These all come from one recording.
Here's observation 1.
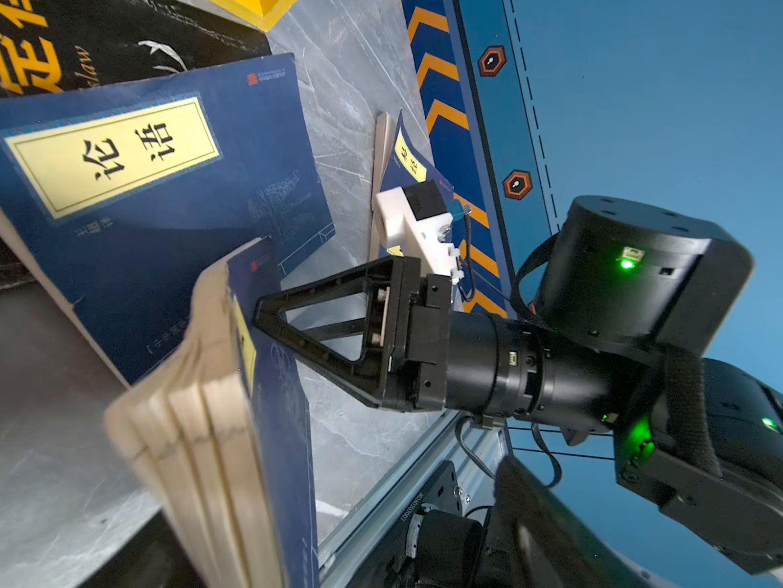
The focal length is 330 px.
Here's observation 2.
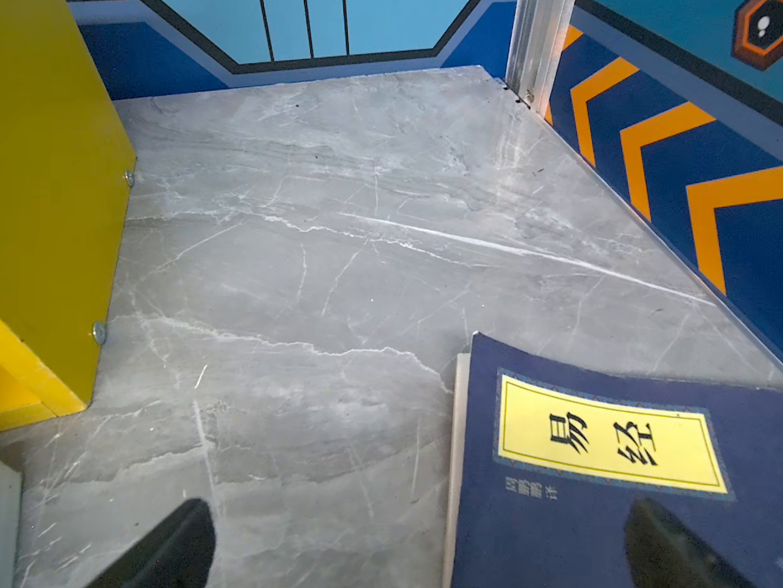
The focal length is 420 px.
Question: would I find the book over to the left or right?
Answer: right

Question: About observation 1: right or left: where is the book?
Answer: left

